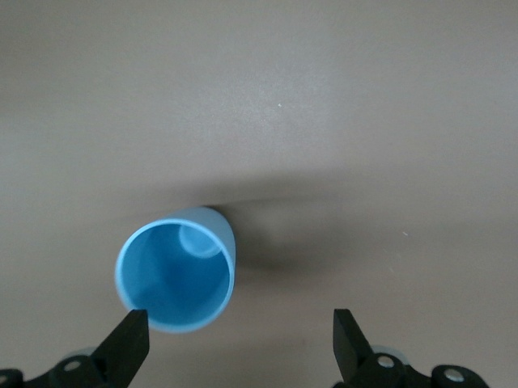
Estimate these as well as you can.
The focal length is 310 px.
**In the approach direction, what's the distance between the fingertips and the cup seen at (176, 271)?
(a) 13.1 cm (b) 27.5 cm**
(a) 13.1 cm

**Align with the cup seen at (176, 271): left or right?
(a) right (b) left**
(b) left

